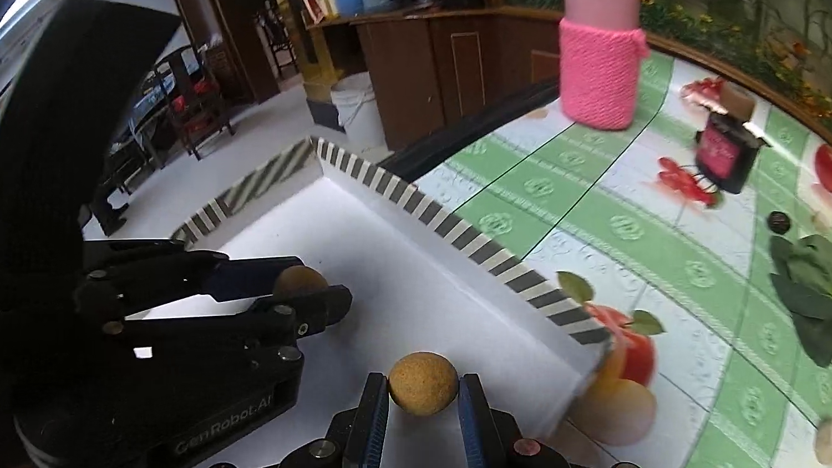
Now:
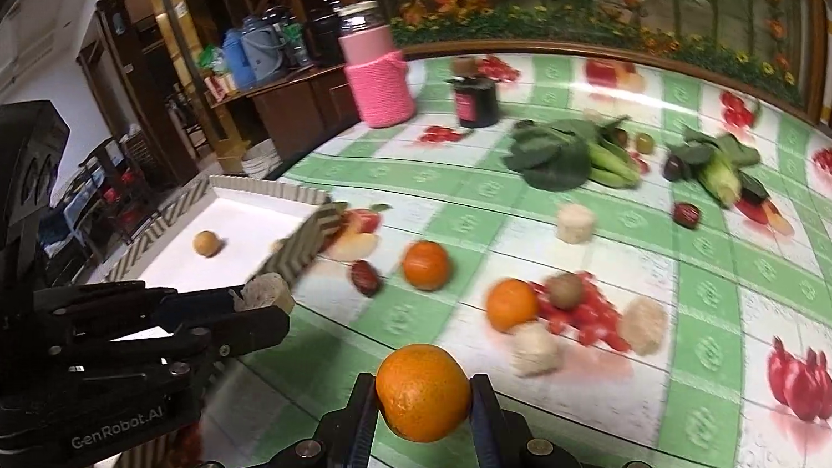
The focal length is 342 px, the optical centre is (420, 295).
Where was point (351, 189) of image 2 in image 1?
[585, 248]
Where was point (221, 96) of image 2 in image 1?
[318, 18]
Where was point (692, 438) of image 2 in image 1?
out of view
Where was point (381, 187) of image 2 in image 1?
[637, 268]
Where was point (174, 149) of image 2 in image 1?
[256, 66]
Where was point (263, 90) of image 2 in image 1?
[371, 19]
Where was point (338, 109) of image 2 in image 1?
[456, 59]
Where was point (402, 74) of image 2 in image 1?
[638, 64]
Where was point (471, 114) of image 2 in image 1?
[727, 171]
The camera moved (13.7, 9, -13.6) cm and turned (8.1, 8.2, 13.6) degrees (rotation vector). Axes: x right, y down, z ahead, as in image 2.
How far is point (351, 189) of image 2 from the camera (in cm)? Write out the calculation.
In image 1: (585, 248)
Lens distortion: too large to triangulate
Depth by eye ≈ 33.4 cm
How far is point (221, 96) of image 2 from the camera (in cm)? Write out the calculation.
In image 1: (318, 18)
Lens distortion: too large to triangulate
Depth by eye ≈ 144.1 cm
